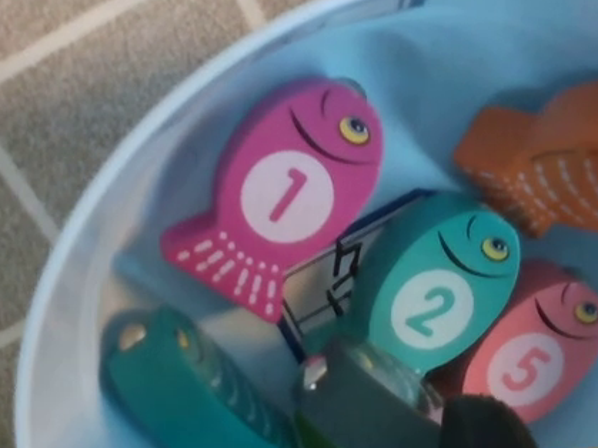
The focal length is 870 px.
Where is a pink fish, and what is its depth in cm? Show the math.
Position in the image: (299, 169)
Endpoints: (215, 289), (355, 90)
Size in the image = √((355 − 215)² + (289 − 90)²) = 243 px
Physical size ≈ 3.8 cm
Distance = focal length × physical size / size in the image = 870 × 3.8 / 243 = 13.6 cm
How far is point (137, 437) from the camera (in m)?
0.15
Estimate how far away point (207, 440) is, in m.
0.14
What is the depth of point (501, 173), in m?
0.14
